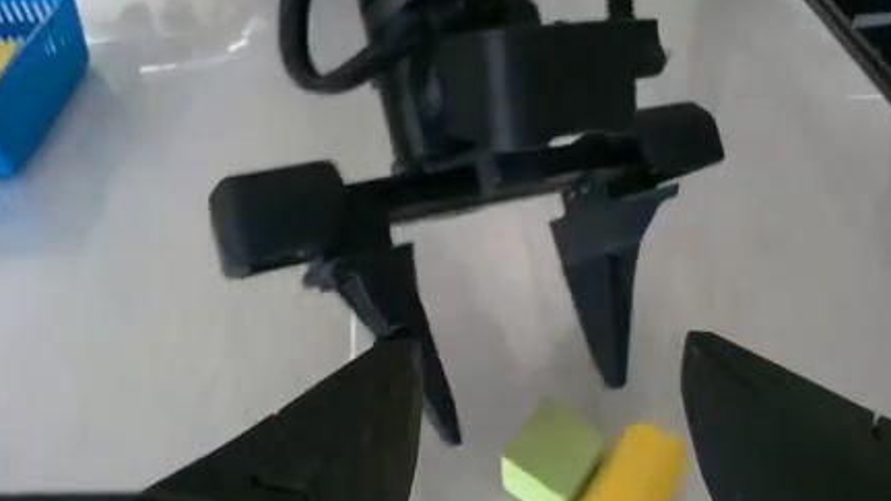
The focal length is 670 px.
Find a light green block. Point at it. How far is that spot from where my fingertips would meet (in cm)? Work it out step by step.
Where the fingertips would meet: at (556, 357), depth ~ 11.0 cm
Light green block: at (555, 450), depth ~ 25.2 cm
Ahead = object depth - fingertip depth = 25.2 - 11.0 = 14.2 cm
Right of the fingertips ~ 1.3 cm
Down from the fingertips ~ 6.0 cm
Straight-line distance = sqrt(ahead**2 + right**2 + down**2) = sqrt(14.2**2 + 1.3**2 + 6.0**2) = 15.5 cm
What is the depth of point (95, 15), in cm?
53.2
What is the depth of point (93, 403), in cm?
30.3
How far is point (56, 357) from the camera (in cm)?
31.9
